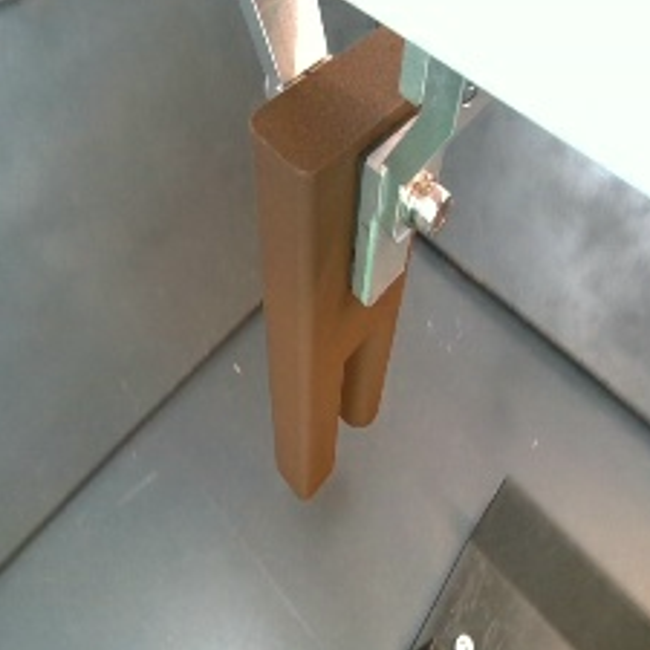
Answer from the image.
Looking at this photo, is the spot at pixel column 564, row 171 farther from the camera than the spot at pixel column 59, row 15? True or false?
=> True
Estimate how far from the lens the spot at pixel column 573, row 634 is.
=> About 27 cm
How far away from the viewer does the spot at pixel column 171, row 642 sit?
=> About 27 cm
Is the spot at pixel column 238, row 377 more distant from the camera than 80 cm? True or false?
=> False
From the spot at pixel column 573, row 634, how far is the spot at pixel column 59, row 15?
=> About 43 cm
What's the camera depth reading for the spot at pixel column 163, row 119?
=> About 32 cm
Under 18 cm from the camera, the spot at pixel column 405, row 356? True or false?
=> False
